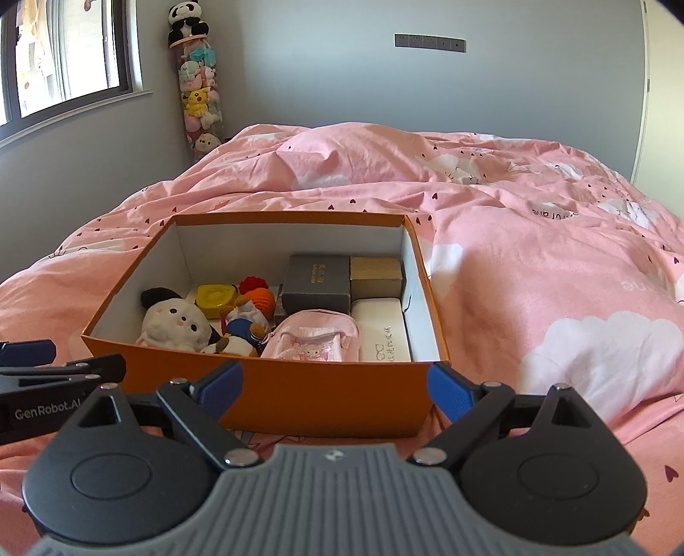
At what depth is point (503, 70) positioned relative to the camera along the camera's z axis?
143.3 cm

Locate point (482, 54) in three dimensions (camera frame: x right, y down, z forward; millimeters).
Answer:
(881, -1431, 1406)

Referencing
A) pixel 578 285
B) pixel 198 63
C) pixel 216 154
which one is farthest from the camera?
pixel 198 63

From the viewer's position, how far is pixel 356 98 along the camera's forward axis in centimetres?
174.4

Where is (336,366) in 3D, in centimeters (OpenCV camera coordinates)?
(0.0, 4.7, 19.4)

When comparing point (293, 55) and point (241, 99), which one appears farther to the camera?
point (241, 99)

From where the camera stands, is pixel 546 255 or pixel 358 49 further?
pixel 358 49

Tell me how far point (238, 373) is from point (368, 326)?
0.238 metres

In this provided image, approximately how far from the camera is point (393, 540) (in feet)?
0.118

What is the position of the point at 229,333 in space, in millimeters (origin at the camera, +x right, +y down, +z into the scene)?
(-107, 44, 305)

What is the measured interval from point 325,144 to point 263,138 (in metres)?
0.424

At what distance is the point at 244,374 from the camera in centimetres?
20.3

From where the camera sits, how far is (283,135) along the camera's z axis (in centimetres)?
101.2

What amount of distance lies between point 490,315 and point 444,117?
6.128 ft

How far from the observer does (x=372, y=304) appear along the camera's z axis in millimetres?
363

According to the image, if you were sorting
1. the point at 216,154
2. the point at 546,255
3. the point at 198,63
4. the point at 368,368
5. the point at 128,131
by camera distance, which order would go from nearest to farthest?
the point at 368,368, the point at 546,255, the point at 216,154, the point at 128,131, the point at 198,63

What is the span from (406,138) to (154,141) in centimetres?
160.8

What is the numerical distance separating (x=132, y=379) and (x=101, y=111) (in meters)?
1.696

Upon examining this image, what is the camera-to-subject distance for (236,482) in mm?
48

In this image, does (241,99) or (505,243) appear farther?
(241,99)

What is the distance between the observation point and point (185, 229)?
377 millimetres

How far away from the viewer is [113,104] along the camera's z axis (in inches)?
46.29

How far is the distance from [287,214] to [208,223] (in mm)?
102
